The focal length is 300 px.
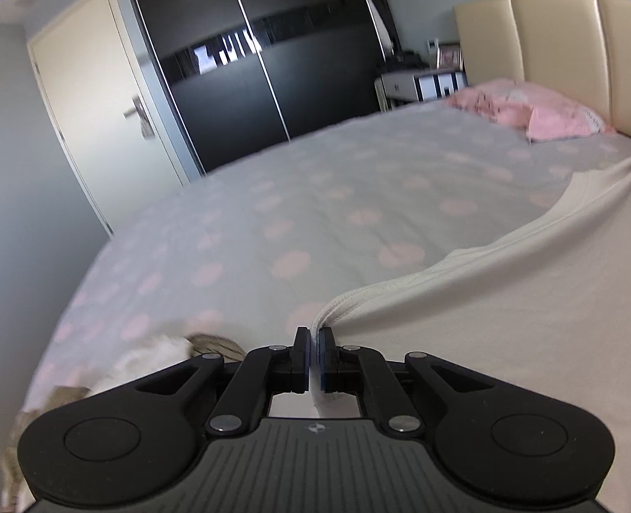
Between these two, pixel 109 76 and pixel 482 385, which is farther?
pixel 109 76

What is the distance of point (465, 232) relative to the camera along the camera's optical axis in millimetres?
461

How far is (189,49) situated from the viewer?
164.0 cm

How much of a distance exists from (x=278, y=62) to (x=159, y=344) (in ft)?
6.822

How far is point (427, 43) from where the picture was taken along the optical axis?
160.4 centimetres

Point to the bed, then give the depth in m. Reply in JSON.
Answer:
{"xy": [314, 185], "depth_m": 0.790}

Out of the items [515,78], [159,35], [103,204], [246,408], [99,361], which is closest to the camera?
[246,408]

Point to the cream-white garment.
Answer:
(517,315)

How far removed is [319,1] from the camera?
1.628 meters

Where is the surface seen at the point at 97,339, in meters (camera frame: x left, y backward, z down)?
(0.472, -0.518, 0.176)

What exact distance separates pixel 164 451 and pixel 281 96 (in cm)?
226.8

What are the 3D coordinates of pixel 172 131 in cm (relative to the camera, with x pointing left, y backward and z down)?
(102.2, -188.8, -89.9)

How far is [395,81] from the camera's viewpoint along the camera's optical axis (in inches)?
62.93

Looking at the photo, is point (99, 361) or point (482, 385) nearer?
point (482, 385)

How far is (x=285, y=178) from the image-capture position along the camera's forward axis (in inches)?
35.48

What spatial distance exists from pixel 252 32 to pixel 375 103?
106.6cm

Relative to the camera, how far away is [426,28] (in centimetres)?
151.8

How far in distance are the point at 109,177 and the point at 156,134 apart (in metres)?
0.521

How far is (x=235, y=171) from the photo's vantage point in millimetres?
1168
